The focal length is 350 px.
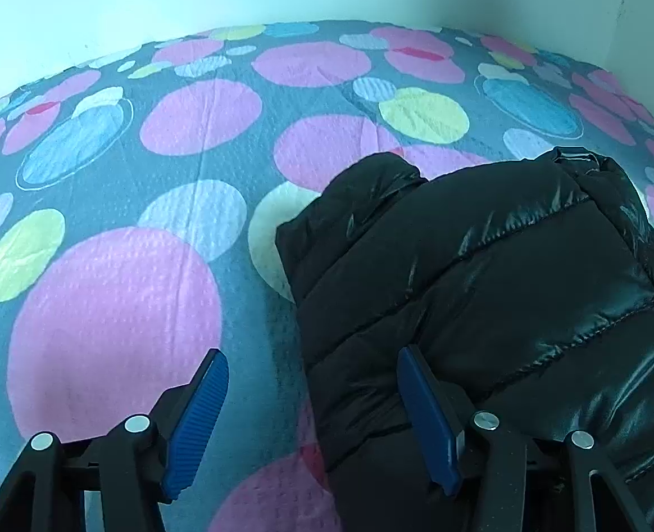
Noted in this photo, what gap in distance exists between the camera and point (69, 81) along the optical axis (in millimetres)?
431

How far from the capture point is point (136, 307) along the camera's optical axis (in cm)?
19.0

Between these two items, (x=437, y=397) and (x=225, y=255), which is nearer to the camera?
(x=437, y=397)

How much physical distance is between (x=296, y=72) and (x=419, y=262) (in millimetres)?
351

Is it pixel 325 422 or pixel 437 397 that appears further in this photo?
pixel 325 422

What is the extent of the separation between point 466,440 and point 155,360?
0.535 ft

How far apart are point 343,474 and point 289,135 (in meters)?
0.273

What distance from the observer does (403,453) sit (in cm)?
9.8

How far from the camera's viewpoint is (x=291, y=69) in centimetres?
38.1

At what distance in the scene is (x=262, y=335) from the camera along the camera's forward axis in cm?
18.5

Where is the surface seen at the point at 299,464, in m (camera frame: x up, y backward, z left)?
(-0.092, -0.143, 0.012)

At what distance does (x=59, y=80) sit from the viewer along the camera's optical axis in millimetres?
443

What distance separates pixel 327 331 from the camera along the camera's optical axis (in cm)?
13.7

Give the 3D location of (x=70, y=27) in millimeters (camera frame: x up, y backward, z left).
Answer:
(483, -424, 508)

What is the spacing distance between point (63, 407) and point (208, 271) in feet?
0.417

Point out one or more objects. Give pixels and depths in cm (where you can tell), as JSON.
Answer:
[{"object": "black puffer jacket", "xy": [511, 300]}, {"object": "spotted bedspread", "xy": [112, 300], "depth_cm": 19.2}]

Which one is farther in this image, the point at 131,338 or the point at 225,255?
the point at 225,255

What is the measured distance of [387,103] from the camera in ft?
1.106
